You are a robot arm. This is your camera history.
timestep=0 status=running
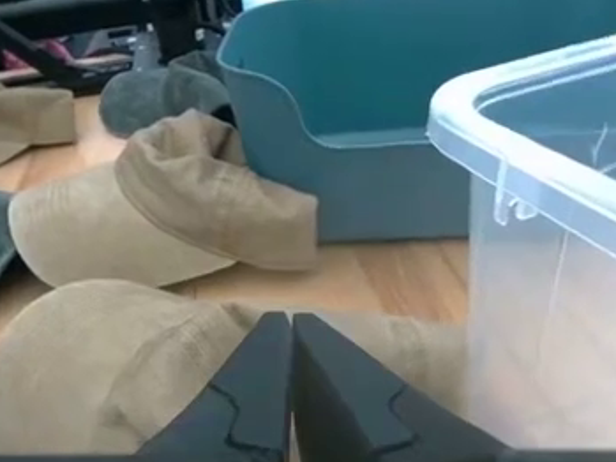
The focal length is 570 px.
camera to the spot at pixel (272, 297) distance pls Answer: 13.1 inches
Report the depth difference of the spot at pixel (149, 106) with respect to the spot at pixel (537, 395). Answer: 13.0 inches
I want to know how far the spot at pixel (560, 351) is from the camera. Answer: 7.4 inches
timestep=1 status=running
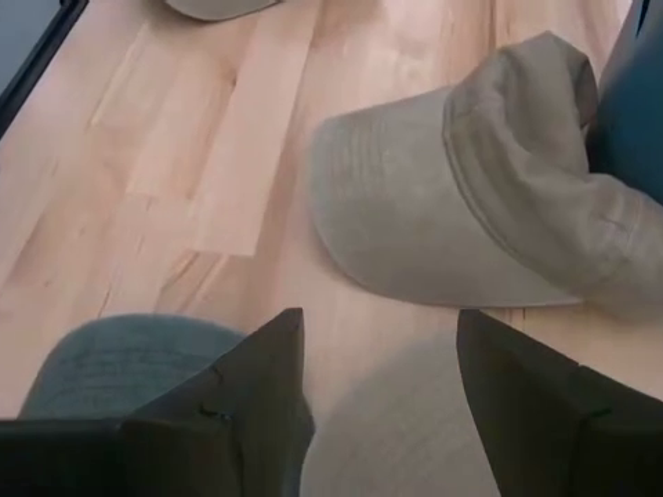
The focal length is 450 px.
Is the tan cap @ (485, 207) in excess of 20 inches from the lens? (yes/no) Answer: No
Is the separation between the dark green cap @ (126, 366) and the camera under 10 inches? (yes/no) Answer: Yes
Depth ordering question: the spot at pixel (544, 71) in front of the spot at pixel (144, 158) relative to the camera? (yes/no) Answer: Yes
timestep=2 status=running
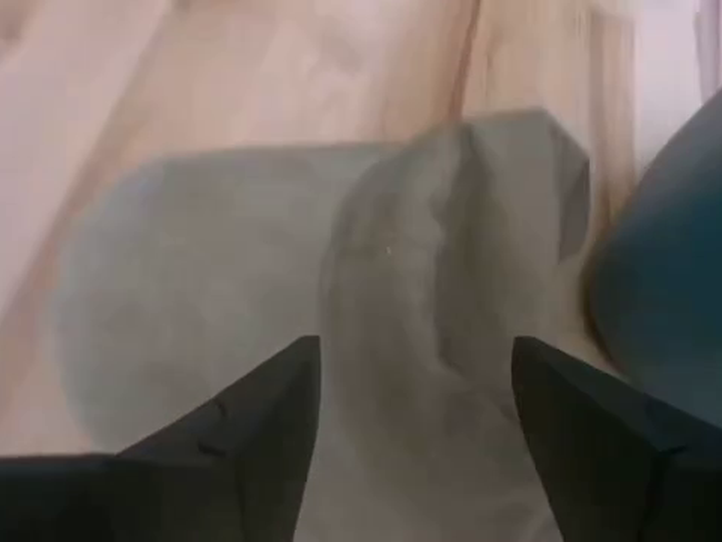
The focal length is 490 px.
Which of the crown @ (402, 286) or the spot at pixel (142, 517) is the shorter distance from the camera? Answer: The spot at pixel (142, 517)
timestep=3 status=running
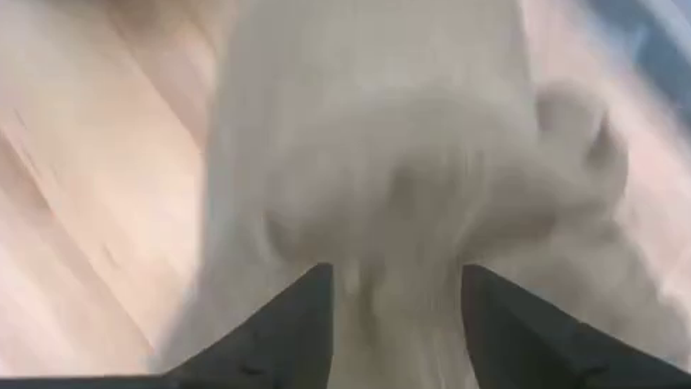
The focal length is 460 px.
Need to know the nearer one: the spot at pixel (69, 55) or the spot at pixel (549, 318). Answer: The spot at pixel (549, 318)
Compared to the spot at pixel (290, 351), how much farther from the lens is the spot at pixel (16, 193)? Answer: 10.3 inches
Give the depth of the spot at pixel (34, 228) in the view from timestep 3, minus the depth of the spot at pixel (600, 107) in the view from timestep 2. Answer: 2.9 inches
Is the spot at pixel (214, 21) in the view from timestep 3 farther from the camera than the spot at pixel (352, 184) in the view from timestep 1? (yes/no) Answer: Yes
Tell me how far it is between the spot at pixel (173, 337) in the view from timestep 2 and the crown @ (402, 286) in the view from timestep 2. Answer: 2.5 inches
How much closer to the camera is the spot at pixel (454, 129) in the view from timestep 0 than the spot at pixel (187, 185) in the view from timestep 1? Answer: 4.5 inches
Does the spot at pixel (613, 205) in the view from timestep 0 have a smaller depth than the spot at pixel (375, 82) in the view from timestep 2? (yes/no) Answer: Yes
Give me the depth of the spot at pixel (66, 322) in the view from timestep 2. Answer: 5.4 inches
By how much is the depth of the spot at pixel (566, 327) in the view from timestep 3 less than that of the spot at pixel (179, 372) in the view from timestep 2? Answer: 2.4 inches
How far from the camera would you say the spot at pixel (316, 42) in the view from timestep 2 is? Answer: 9.1 inches
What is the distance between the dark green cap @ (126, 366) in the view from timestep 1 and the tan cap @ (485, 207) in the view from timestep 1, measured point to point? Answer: 6.8 inches
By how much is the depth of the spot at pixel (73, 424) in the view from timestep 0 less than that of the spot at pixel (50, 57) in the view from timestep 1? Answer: 5.5 inches
